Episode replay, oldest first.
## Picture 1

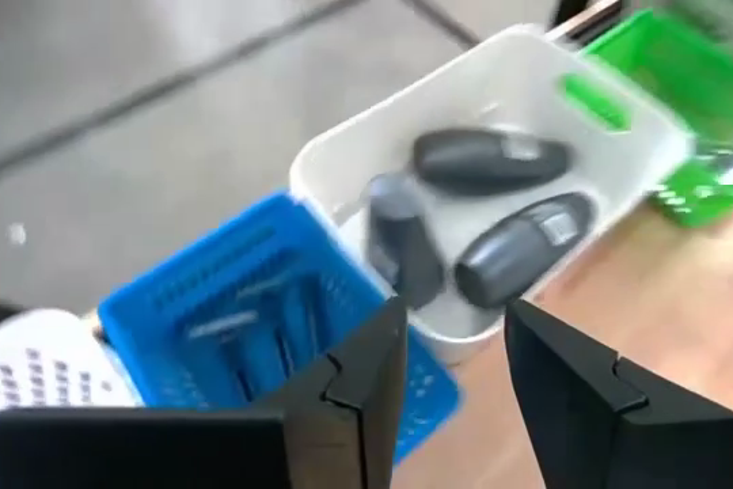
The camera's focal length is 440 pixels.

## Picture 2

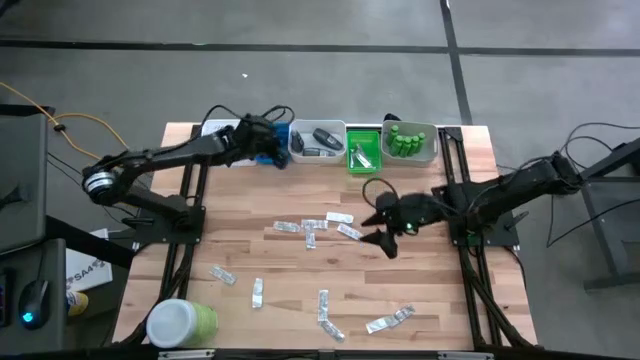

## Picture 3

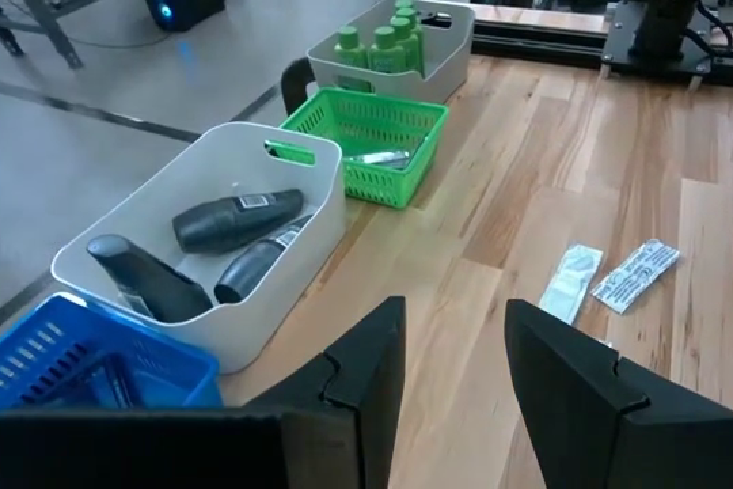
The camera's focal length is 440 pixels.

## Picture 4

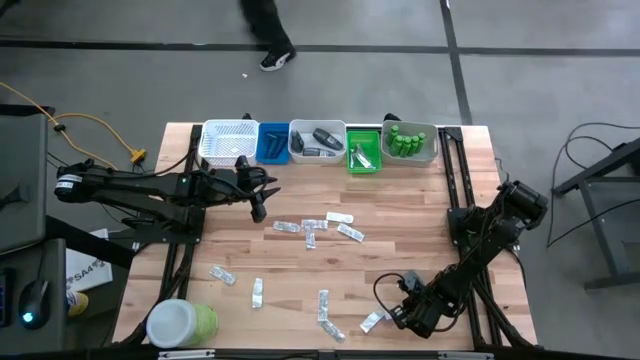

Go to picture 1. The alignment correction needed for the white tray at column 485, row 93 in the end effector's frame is thirty-eight millimetres right and fifty-three millimetres up.
